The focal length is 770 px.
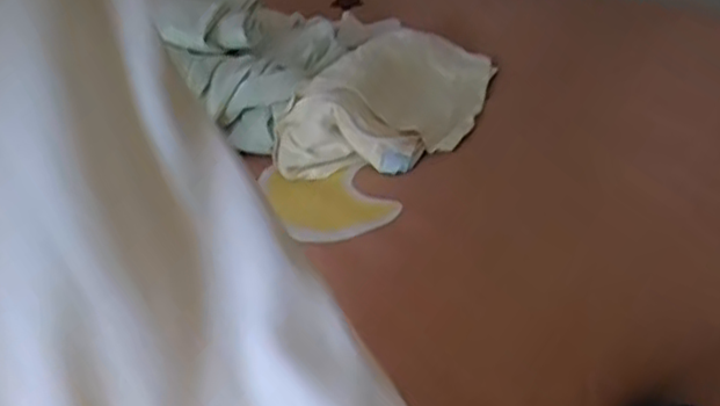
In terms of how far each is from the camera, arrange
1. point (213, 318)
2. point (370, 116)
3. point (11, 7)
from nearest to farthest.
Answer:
point (11, 7), point (213, 318), point (370, 116)

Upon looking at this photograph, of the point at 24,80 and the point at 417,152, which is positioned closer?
the point at 24,80

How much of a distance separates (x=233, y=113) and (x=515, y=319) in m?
0.34

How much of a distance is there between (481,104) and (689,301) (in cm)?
38.1

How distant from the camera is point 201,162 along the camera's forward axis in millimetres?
325

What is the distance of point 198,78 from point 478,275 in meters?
0.35

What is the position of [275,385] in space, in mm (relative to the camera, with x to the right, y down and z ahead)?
(-37, 80, 338)

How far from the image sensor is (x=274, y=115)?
0.72m

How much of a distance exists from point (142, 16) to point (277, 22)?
2.229ft

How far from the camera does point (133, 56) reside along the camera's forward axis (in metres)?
0.30

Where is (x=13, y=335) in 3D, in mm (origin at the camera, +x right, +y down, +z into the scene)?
(-131, 50, 291)

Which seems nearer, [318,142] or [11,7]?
[11,7]

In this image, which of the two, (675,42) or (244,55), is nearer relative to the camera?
(244,55)

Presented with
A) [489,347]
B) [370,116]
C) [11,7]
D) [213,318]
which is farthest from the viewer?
[370,116]

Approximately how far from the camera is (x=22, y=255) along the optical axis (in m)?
0.28

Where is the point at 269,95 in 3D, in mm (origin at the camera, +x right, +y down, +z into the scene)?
(-84, -100, 722)

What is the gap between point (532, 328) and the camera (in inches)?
20.94

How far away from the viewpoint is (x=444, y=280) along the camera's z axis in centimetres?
55.5

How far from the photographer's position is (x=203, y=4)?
31.46 inches

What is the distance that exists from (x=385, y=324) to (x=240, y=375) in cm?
21.1

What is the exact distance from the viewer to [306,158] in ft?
2.32

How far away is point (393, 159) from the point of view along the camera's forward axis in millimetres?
680

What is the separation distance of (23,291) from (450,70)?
565 mm
